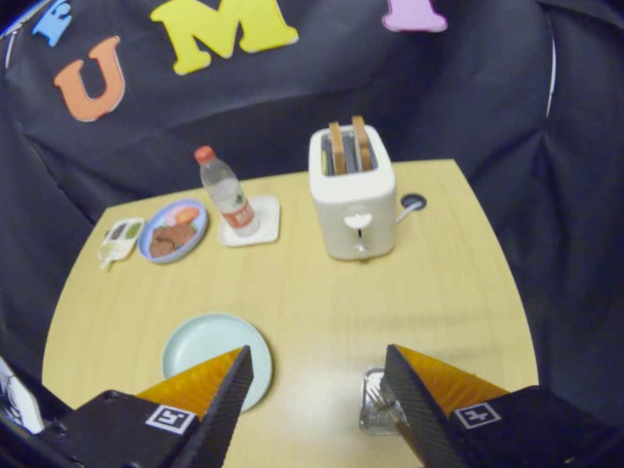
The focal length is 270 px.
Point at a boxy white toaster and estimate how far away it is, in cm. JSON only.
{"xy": [353, 200], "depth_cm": 35.5}
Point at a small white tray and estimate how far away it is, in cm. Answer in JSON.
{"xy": [120, 240], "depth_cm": 59.8}
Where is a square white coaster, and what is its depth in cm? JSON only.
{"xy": [263, 223], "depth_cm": 57.1}
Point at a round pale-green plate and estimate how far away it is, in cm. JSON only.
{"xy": [210, 340], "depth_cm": 39.6}
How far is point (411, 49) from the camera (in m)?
0.479
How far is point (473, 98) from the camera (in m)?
0.553
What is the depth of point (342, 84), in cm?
57.5
